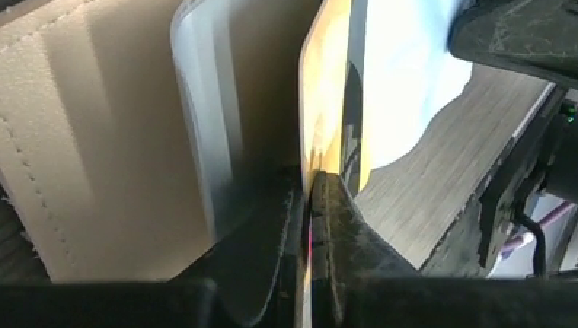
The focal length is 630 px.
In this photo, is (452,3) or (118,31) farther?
(452,3)

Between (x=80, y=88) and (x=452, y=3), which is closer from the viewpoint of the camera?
(x=80, y=88)

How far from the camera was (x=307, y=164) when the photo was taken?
0.13m

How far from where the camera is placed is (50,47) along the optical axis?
0.290ft

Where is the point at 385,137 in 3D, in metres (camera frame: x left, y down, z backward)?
(-0.029, -0.008, -0.188)

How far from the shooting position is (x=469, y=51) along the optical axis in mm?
192

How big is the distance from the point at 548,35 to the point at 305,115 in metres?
0.10

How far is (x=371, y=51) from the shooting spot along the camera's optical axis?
159 millimetres

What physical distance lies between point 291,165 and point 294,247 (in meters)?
0.05

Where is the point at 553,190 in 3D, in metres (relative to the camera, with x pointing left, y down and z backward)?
(-0.178, 0.017, -0.417)

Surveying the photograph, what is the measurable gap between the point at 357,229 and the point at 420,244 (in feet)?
0.65

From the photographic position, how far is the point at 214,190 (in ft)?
0.41

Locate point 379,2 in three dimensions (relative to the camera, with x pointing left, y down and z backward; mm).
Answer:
(-23, -40, -153)

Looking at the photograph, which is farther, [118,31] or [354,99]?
[354,99]

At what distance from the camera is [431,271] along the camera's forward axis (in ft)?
1.07

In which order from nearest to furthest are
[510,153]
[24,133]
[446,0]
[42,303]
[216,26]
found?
[42,303] → [24,133] → [216,26] → [446,0] → [510,153]

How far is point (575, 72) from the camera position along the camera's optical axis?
190 millimetres

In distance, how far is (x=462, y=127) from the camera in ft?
0.92

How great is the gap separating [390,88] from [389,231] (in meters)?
0.09

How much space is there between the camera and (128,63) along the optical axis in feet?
0.33

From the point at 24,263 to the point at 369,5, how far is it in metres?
0.09

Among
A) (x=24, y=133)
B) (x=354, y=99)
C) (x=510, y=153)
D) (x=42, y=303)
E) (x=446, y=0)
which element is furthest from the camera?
(x=510, y=153)

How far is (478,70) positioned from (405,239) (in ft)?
0.26
